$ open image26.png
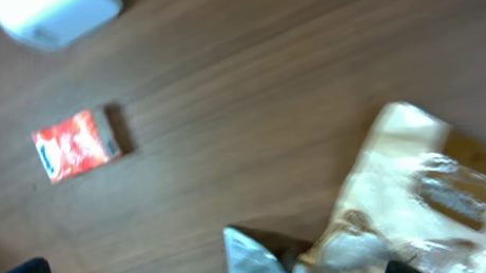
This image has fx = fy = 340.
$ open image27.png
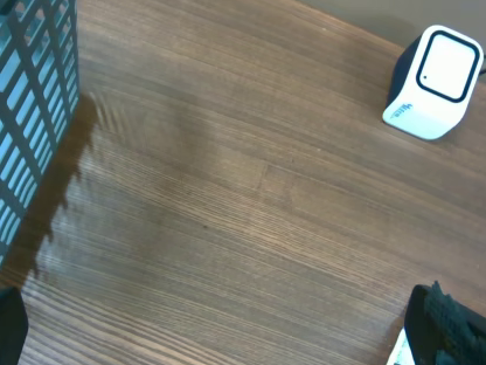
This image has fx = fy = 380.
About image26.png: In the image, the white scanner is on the left.
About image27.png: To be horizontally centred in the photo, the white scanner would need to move left.
